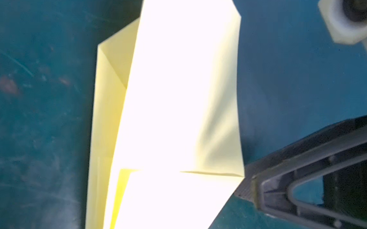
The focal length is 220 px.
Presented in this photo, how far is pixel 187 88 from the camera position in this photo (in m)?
0.109

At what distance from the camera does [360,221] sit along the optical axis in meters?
0.104

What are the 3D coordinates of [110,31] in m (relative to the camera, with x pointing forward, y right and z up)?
(0.100, -0.034, 0.035)

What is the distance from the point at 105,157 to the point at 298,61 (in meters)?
0.207

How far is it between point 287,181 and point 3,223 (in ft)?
0.394

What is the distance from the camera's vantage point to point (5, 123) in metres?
0.067

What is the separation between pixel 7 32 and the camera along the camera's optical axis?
0.073 m

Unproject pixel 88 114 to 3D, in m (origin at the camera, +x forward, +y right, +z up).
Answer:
(0.087, -0.040, 0.000)

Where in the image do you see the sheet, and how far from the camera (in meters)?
[169,101], 0.103 meters

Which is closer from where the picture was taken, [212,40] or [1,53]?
[1,53]

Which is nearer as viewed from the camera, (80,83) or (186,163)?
(80,83)

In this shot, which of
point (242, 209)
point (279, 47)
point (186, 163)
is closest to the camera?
point (186, 163)

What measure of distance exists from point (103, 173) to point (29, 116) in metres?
0.035

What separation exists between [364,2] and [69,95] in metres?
0.120

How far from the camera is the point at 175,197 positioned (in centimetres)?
10.7

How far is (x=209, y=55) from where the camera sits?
0.122 meters

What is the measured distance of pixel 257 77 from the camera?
0.591 feet

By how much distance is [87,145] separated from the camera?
0.084 metres
